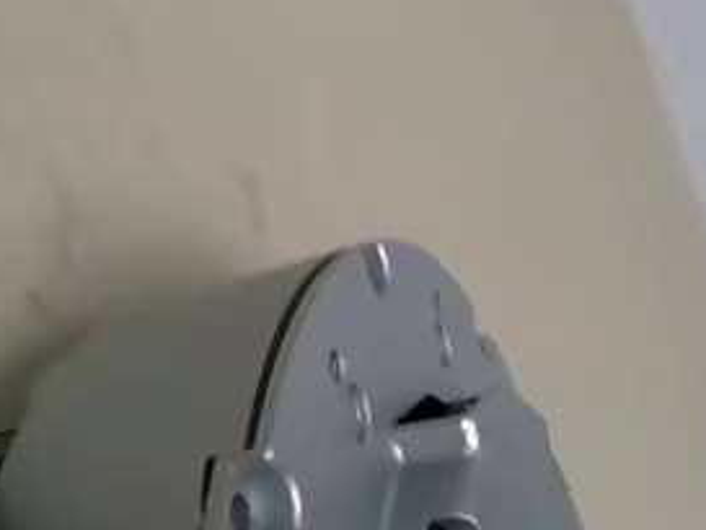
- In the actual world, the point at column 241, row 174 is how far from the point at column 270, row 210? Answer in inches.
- Around 0.3 in.
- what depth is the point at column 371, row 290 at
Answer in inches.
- That's 4.0 in.
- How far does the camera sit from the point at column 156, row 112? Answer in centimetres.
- Approximately 14.3 cm.
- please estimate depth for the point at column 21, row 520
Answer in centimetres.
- The camera is 7.6 cm from the point at column 21, row 520.
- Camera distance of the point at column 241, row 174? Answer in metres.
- Estimated at 0.157 m.
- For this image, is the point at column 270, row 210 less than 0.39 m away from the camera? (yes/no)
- yes
